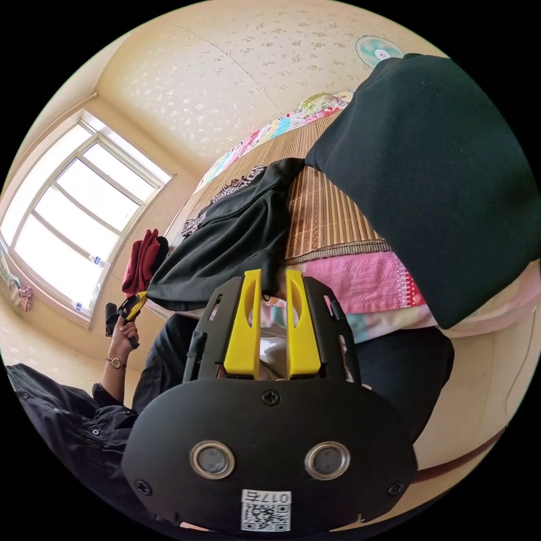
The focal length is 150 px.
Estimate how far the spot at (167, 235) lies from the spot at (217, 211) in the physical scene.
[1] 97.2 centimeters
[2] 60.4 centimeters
1
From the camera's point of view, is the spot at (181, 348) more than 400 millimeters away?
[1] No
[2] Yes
2
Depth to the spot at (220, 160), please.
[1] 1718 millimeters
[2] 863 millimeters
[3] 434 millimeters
1
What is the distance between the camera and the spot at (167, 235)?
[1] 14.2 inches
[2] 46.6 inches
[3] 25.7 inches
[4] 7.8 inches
2
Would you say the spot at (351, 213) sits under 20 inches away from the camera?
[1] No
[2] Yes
2
